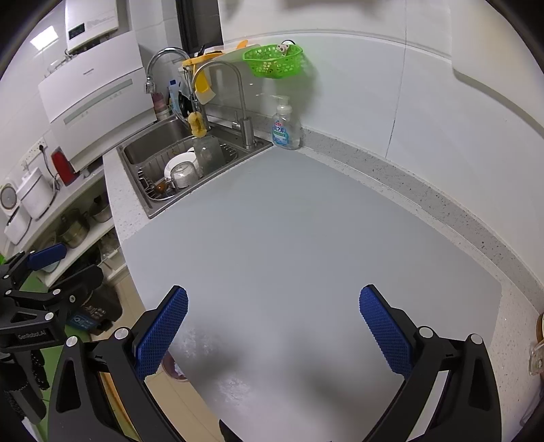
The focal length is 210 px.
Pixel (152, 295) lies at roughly 11.8 inches from the camera.
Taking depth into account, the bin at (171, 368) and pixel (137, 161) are 41.3 inches apart.
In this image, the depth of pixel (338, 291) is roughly 11.5 inches.
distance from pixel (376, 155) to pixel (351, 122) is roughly 3.7 inches
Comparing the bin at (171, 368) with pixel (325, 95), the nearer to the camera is pixel (325, 95).
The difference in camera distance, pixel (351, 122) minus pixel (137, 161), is -18.0 inches.
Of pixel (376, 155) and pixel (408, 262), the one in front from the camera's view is pixel (408, 262).
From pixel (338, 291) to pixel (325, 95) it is 16.8 inches.
